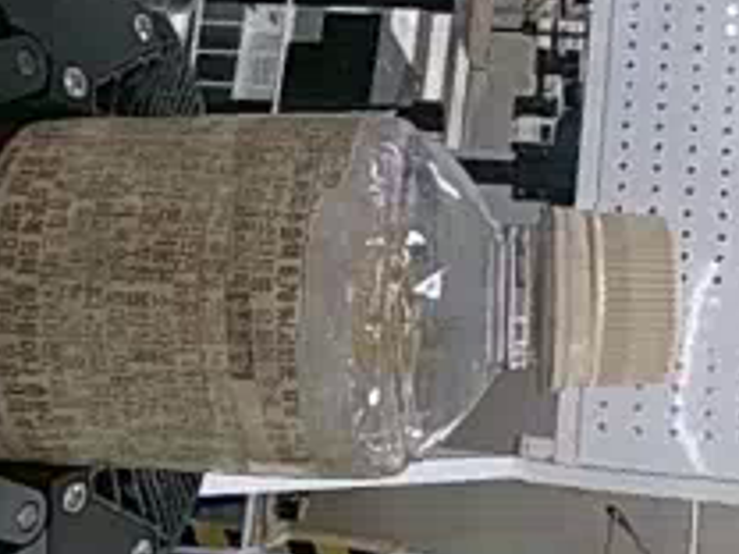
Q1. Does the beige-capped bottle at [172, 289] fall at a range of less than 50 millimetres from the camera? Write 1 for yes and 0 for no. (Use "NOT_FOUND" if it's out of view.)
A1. 0

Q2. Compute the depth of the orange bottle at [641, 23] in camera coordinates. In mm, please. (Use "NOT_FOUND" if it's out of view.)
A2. NOT_FOUND

